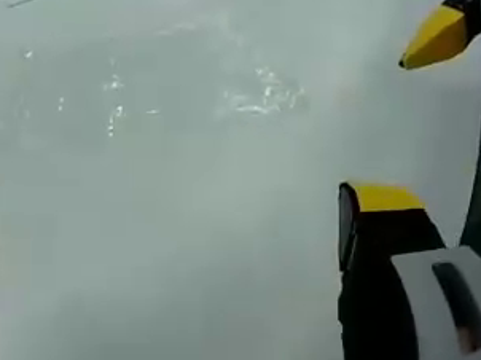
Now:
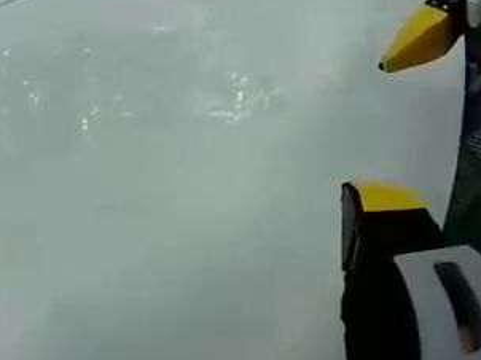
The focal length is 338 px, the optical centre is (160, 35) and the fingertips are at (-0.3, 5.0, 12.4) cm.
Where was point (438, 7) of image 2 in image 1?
[455, 7]
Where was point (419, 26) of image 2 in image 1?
[436, 25]
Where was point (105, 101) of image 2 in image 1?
[125, 101]
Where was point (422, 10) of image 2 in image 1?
[439, 10]
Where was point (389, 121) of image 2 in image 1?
[410, 120]
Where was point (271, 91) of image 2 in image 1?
[297, 90]
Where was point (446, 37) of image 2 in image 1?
[463, 35]
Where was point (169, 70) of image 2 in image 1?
[194, 67]
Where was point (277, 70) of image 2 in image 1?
[300, 70]
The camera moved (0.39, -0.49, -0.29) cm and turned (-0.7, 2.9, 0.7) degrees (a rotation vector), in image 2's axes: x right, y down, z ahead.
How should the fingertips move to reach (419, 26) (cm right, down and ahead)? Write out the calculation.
Match in image 1: (436, 25)
Lens distortion: too large to triangulate
Depth ≈ 14.5 cm
Right of the camera ≈ 14.3 cm
Down from the camera ≈ -0.5 cm
From the fingertips = (right, down, depth) − fingertips = (14.3, -0.5, 14.5) − (-0.3, 5.0, 12.4) = (14.6, -5.5, 2.1) cm
Between the fingers? no
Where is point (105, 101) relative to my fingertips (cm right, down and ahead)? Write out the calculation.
Match in image 1: (125, 101)
Lens distortion: small
Corrected for the turn = (125, 101) rotated by (0.7, -2.9, -0.7) degrees = (108, 98)
Disparity in x = 108 − 105 = 3 px, too small to triangulate
Depth ≈ 27.2 cm
Right of the camera = (x − centre x) × depth / focal length = (105 − 160) × 27.2 / 338 = -4.4 cm
Down from the camera = (y − centre y) × depth / focal length = (101 − 35) × 27.2 / 338 = 5.3 cm
From the fingertips = (right, down, depth) − fingertips = (-4.4, 5.3, 27.2) − (-0.3, 5.0, 12.4) = (-4.1, 0.3, 14.8) cm
Between the fingers? no
